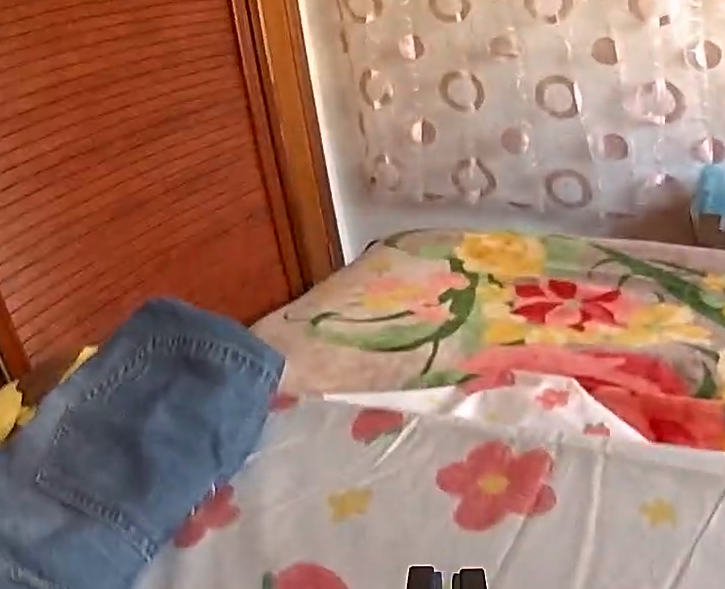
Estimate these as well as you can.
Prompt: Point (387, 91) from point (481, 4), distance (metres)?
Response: 0.44 m

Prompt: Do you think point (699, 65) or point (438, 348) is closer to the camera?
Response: point (438, 348)

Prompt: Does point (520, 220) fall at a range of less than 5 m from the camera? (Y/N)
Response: Y

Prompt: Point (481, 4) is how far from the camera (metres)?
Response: 1.84 m

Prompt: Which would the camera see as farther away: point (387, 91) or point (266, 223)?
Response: point (387, 91)

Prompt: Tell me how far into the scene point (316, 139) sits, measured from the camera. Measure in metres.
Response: 2.26 m

